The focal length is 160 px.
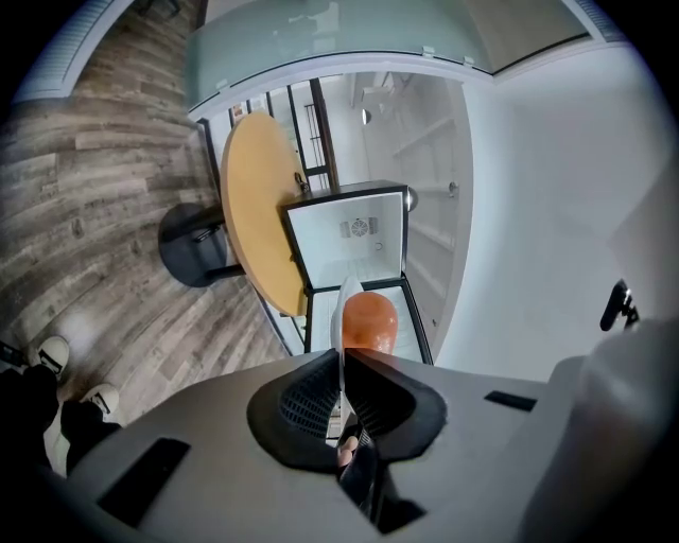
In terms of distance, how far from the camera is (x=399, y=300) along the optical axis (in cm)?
62.4

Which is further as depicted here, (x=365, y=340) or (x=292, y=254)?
(x=292, y=254)

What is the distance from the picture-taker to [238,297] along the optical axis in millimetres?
1013

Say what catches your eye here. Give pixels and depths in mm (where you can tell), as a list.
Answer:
- plate (342,329)
- sausage (368,320): 114 mm

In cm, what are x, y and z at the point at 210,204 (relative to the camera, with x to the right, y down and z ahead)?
(-86.7, -45.3, 85.2)

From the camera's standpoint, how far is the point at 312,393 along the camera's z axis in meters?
0.077

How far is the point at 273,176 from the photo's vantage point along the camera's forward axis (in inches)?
20.87

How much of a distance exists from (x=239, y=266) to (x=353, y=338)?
35.19 inches

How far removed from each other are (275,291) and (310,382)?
1.536 ft

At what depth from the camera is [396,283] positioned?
2.280 ft

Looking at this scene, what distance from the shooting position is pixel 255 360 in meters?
1.033

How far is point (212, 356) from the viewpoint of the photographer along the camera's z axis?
68.6 cm

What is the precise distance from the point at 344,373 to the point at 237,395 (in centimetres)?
7.1

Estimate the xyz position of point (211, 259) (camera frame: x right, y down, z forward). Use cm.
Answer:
(-78.6, -7.5, 82.4)

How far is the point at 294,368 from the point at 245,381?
0.086ft

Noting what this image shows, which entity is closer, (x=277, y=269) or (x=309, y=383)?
(x=309, y=383)

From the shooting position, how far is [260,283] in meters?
0.419

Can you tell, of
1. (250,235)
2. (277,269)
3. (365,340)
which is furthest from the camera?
(277,269)
